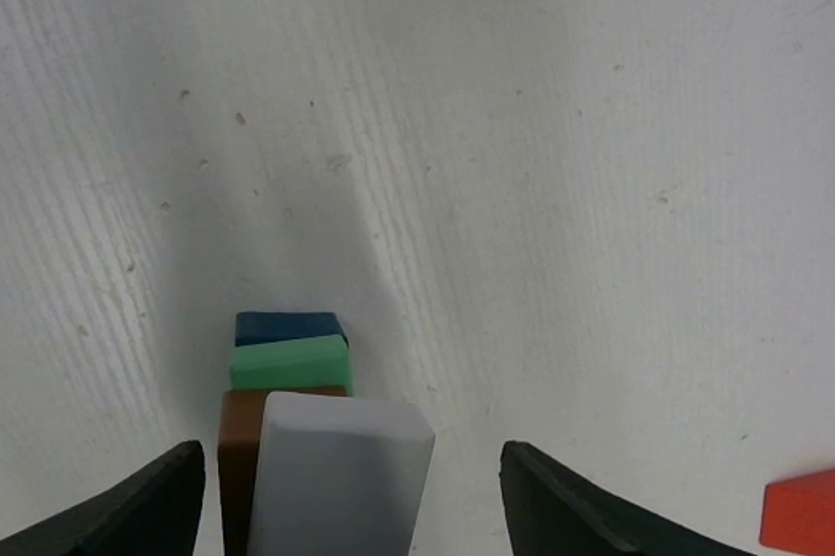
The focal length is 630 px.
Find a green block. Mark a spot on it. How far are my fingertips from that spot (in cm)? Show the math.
Where the fingertips would meet: at (355, 442), depth ≈ 14.9 cm
Green block: at (305, 364), depth ≈ 15.2 cm
Forward = object depth - fingertip depth = 15.2 - 14.9 = 0.3 cm
Right of the fingertips ≈ -1.2 cm
Down from the fingertips ≈ -1.9 cm
Total distance = √(forward² + right² + down²) = √(0.3² + (-1.2)² + (-1.9)²) = 2.3 cm
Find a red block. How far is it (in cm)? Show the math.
Location: (807, 509)
Edges: (802, 553), (813, 474)
Span in the image = √((813 - 802)² + (553 - 474)²) = 80 px
Actual span ≈ 3.3 cm
Depth = focal length · actual span / span in the image = 630 · 3.3 / 80 = 26.0 cm
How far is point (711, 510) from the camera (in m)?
0.246
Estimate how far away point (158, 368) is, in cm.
19.1
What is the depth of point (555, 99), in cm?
18.6
